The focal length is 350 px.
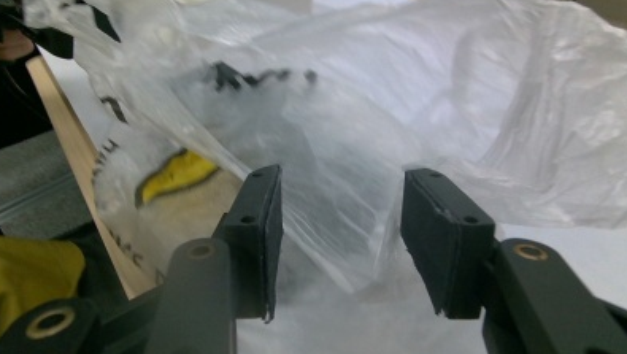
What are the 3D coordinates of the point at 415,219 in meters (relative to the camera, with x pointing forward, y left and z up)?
(0.093, -0.027, -0.012)

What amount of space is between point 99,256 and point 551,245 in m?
0.38

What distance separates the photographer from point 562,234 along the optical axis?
223mm

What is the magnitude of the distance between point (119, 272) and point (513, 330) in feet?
0.80

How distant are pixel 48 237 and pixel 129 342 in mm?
1342

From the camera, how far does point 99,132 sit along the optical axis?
1.102ft

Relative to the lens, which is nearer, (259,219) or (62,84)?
(259,219)

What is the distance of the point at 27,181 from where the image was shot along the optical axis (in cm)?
130.2

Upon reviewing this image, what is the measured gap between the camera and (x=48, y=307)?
5.6 cm

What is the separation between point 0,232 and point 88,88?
0.24 m

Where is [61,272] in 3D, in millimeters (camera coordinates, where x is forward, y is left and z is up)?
(309, 228, -86)

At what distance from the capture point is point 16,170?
1352 millimetres

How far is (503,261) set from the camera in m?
0.07

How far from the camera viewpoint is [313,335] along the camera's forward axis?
19.1 centimetres

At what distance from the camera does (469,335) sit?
0.602 feet

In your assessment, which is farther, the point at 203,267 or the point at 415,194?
the point at 415,194

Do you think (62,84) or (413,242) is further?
(62,84)
